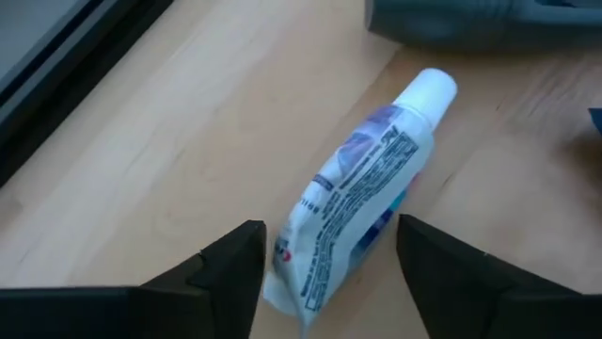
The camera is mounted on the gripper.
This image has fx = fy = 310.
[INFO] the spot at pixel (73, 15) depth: 0.14 meters.
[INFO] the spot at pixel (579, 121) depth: 0.10 meters.
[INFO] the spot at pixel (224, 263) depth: 0.07 meters.
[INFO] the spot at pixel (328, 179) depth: 0.09 meters.
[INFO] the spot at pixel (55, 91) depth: 0.14 meters.
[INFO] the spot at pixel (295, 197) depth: 0.11 meters.
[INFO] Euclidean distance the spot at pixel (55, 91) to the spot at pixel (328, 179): 0.14 meters.
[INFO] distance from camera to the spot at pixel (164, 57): 0.13 meters.
